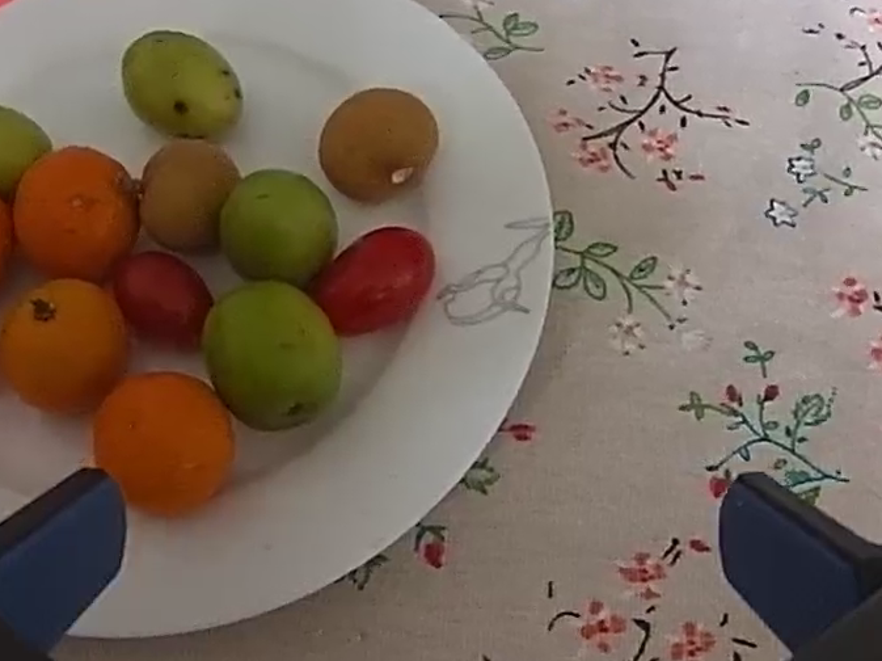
Taking the flowery cloth located at column 763, row 211 as reference, the green fruits appears on the left side in the photo.
In image terms, the vertical direction the flowery cloth located at column 763, row 211 must move to reach the green fruits is down.
